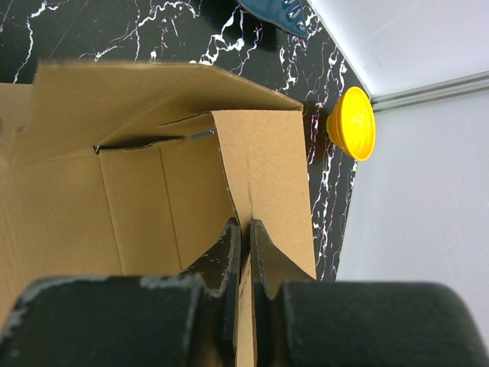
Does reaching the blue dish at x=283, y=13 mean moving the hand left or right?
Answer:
right
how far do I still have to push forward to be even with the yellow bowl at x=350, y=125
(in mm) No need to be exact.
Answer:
approximately 343 mm
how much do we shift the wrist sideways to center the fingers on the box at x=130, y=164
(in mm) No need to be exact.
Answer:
left: 109 mm
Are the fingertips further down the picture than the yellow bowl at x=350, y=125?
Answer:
yes
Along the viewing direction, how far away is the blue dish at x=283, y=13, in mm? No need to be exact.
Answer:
approximately 427 mm
